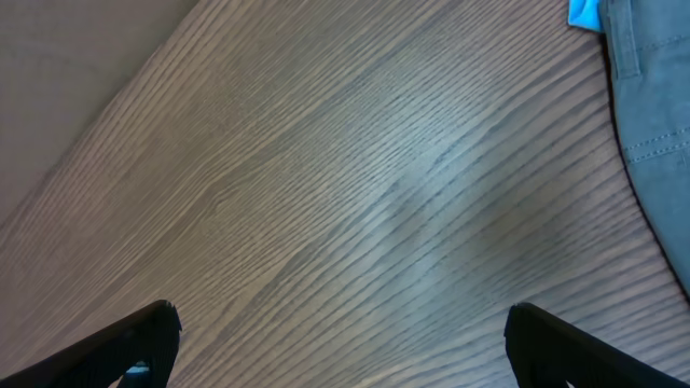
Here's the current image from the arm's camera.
Wrist camera view: which way, up or down, to aim the gripper at the beige cloth at <78, 43>?
Answer: up
What's the camera depth reading for the beige cloth at <78, 43>? Report lengths in cm.
Answer: 30.6
From the wrist camera, does the beige cloth at <78, 43> show up left or right of the gripper?
Answer: left
